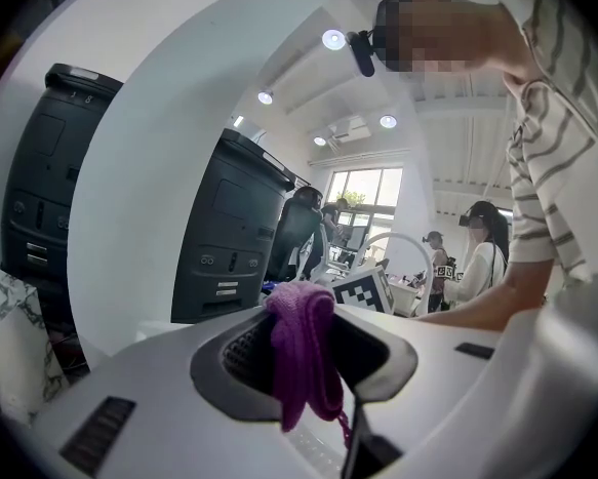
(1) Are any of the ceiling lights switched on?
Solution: Yes, several are lit.
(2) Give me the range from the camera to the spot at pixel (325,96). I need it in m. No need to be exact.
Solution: 3.9 meters.
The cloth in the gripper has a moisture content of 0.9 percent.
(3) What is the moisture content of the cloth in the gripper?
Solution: 0.9 percent
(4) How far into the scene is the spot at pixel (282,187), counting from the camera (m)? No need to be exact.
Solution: 0.8 meters.
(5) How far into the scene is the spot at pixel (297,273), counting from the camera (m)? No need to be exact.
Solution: 1.4 meters.
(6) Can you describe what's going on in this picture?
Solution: A gripper is holding something up close to the camera in a bright, white room with a high ceiling. A person in a striped shirt leans in on the right, while a few other people stand further back near some equipment. Large dark cases stand on the left, and daylight comes through a tall window at the back.
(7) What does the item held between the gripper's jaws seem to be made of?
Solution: Soft, fuzzy fabric
